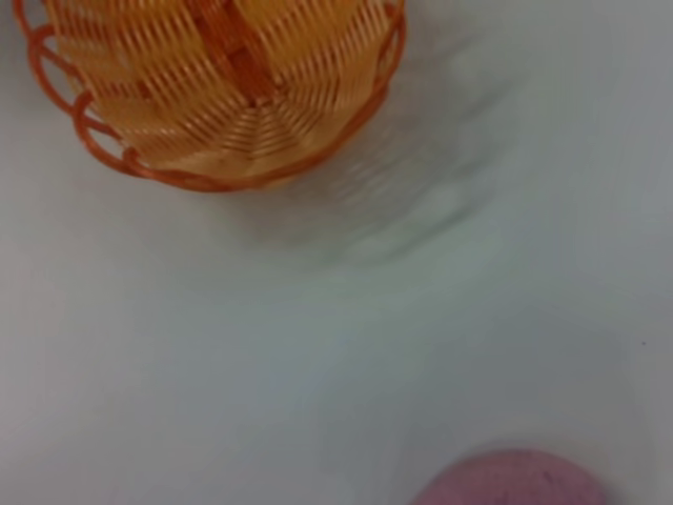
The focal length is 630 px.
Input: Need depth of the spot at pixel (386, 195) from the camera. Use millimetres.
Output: 234 millimetres.
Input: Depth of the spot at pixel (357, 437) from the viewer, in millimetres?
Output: 211 millimetres.
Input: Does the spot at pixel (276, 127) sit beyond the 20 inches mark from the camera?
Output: No.
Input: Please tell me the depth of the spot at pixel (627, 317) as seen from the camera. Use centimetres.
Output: 21.1 centimetres.
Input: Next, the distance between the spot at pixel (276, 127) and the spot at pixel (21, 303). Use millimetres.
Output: 115 millimetres.
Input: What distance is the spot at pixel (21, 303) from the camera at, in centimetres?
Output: 23.9 centimetres.
